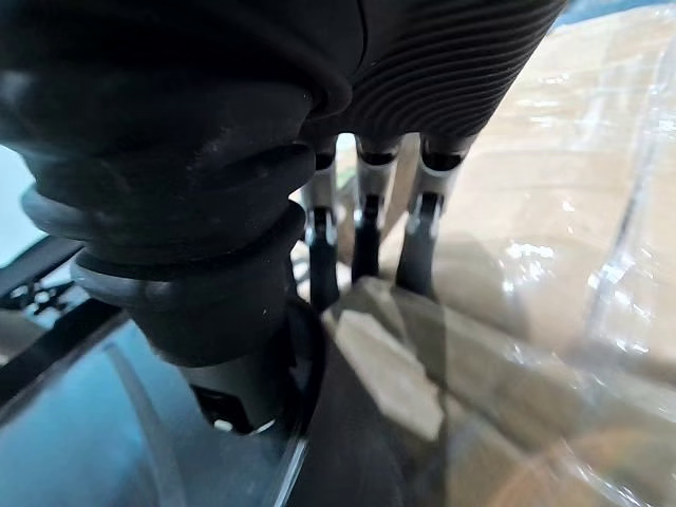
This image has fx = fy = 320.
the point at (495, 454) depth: 9.6 cm
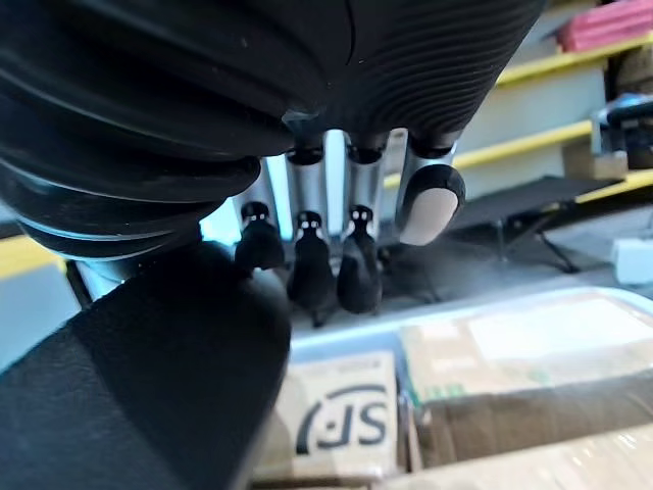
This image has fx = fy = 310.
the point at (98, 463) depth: 7.0 cm
